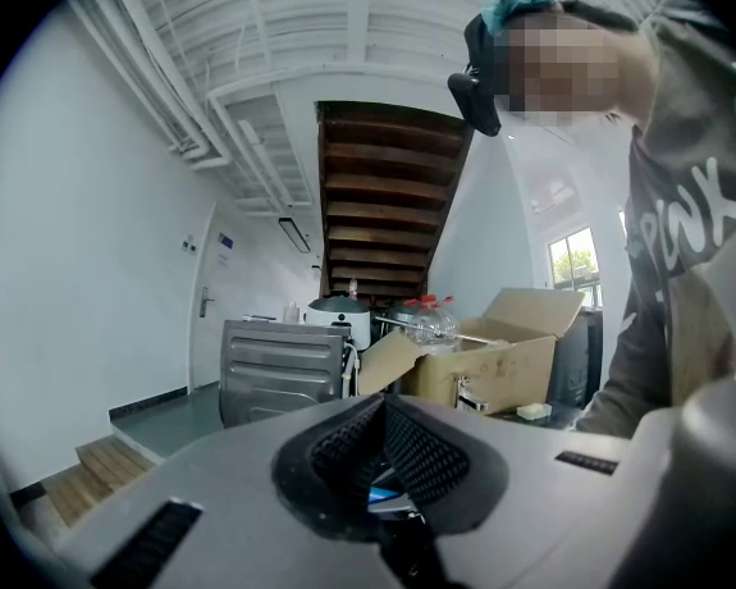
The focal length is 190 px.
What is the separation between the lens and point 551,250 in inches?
71.52

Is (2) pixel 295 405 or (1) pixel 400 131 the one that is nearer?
(2) pixel 295 405

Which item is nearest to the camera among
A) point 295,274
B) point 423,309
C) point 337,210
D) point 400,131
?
point 423,309

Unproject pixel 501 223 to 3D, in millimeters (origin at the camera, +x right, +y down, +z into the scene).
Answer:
(943, -519, 1165)

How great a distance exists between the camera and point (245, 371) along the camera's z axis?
0.666m

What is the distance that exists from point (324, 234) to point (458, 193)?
150.4cm

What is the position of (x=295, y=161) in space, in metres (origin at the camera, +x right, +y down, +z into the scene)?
(-0.860, -1.542, 1.949)

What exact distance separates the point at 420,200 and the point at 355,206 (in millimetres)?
656

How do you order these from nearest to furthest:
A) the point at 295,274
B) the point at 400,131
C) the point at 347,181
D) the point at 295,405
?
the point at 295,405 → the point at 400,131 → the point at 347,181 → the point at 295,274

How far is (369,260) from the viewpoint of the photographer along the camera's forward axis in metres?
2.266

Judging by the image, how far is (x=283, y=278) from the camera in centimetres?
404.2

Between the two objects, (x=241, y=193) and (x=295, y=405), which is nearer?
(x=295, y=405)

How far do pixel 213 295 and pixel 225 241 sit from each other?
714 mm

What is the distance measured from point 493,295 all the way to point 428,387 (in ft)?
3.273

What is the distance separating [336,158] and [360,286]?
1.581 metres

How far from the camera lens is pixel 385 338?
0.997m

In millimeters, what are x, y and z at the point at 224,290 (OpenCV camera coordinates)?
(-1889, -71, 2245)

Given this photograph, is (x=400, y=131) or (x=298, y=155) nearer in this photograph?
(x=400, y=131)

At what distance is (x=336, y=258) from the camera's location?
2267mm

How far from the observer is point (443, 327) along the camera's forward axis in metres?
0.741

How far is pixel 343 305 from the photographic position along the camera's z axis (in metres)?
1.520

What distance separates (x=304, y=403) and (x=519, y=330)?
1026 mm

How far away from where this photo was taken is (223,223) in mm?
2090
